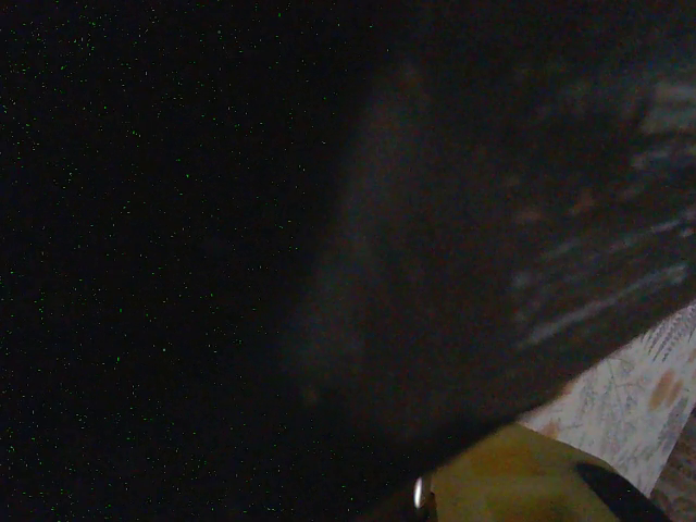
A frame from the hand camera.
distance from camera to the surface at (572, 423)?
approx. 26.2 cm
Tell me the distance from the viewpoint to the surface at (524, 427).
approx. 7.3 cm
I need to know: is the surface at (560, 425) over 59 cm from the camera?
no
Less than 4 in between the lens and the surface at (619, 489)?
yes
